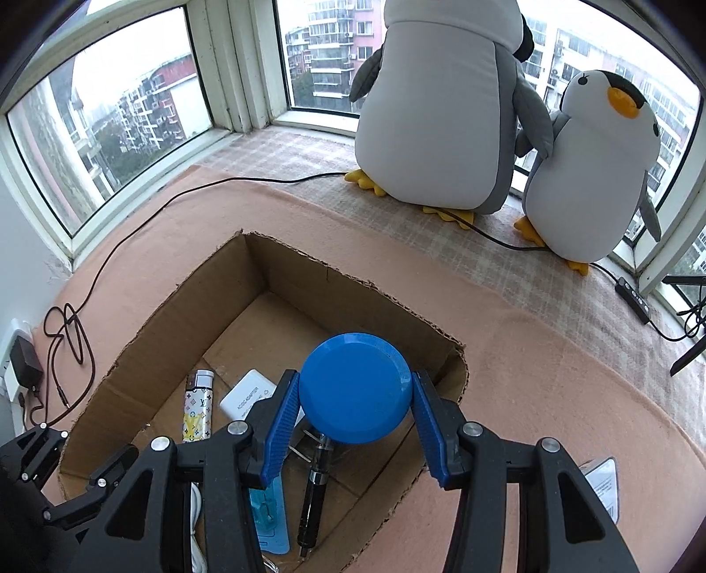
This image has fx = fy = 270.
### Point to the round blue lid.
x=355, y=387

### Locate the black pen with one point.
x=314, y=498

### Estimate the distance from the camera to the cardboard box at x=185, y=291. A rough figure will do. Don't use digits.
Six inches.

